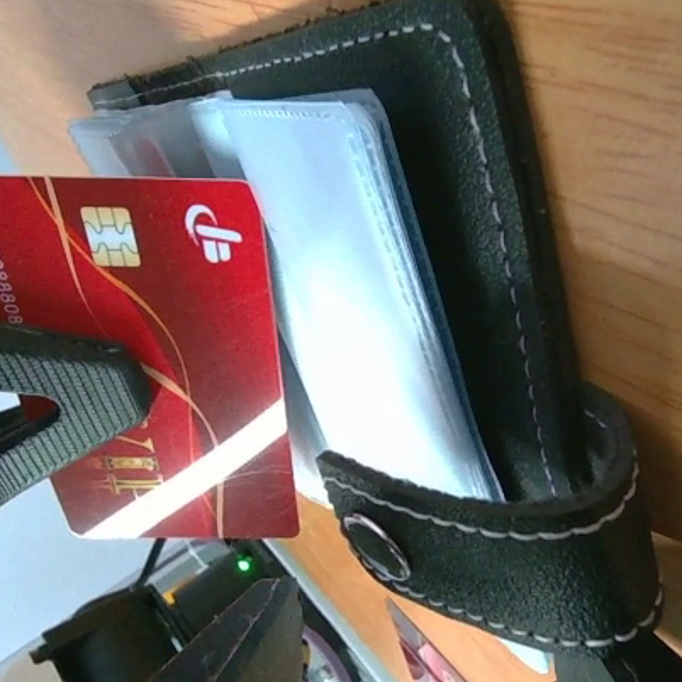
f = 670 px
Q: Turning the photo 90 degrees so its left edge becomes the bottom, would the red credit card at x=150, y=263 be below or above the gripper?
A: below
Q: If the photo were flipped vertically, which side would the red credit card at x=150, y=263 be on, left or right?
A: left
